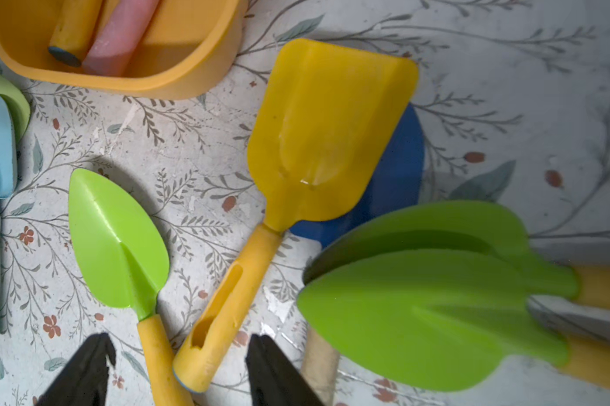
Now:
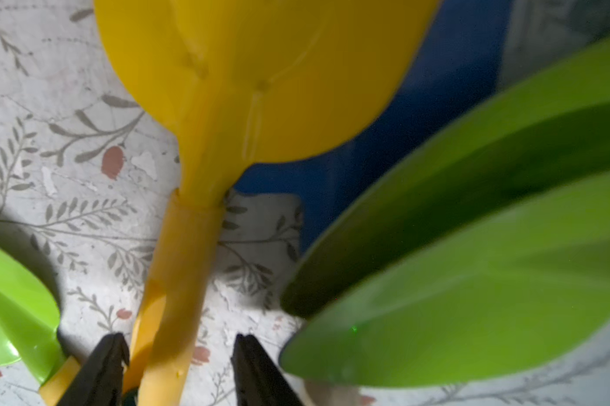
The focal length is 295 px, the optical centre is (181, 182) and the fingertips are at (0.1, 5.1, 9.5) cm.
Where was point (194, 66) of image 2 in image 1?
[282, 171]
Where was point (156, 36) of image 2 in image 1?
[271, 155]
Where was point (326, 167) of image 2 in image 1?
[335, 231]
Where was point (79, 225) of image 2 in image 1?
[198, 231]
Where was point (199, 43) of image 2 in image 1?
[288, 163]
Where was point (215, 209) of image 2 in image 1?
[278, 236]
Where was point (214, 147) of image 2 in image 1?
[285, 206]
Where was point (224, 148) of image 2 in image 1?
[288, 208]
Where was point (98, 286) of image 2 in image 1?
[194, 271]
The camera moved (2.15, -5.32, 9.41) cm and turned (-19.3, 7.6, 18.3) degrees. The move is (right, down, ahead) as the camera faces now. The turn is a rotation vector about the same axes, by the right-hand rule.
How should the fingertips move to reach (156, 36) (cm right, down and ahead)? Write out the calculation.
Same point in image 1: (271, 155)
Lens distortion: small
Without the rotation = (271, 155) rotated by (19.3, -7.6, -18.3) degrees = (207, 28)
Disparity in x = 207 - 156 = 51 px
Pixels from centre = 207 - 181 = 26 px
Depth = (focal length · move right - pixels from centre · move ahead) / disparity = (295 · 2.15 - 26 · 9.41) / 51 = (634.25 - 244.66) / 51 = 389.59 / 51 = 7.6 cm
Right of the camera ≈ -0.6 cm
Down from the camera ≈ -3.5 cm
Offset = (right, down, depth) - fingertips = (-0.6, -3.5, 7.6) - (0.1, 5.1, 9.5) = (-0.7, -8.6, -1.9) cm
Between the fingers? no
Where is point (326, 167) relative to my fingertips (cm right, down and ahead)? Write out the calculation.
Same point in image 1: (335, 231)
Lens distortion: small, but non-square pixels can throw off triangulation
Depth ≈ 7.9 cm
Right of the camera = (x - centre x) · depth / focal length = (326 - 181) · 7.9 / 295 = 3.9 cm
Down from the camera = (y - centre y) · depth / focal length = (167 - 182) · 7.9 / 295 = -0.4 cm
Offset = (right, down, depth) - fingertips = (3.9, -0.4, 7.9) - (0.1, 5.1, 9.5) = (3.8, -5.5, -1.6) cm
Between the fingers? no
